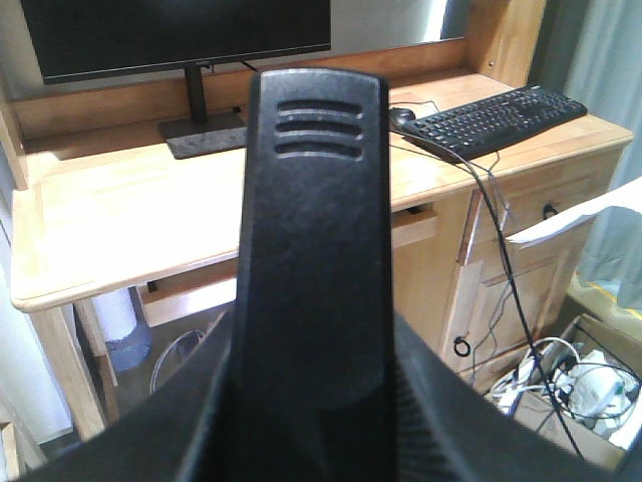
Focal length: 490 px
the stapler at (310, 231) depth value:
10.4 cm.
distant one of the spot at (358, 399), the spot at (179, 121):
The spot at (179, 121).
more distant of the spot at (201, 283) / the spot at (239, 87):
The spot at (239, 87).
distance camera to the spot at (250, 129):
11.3 cm.
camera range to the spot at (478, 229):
97.8 cm.
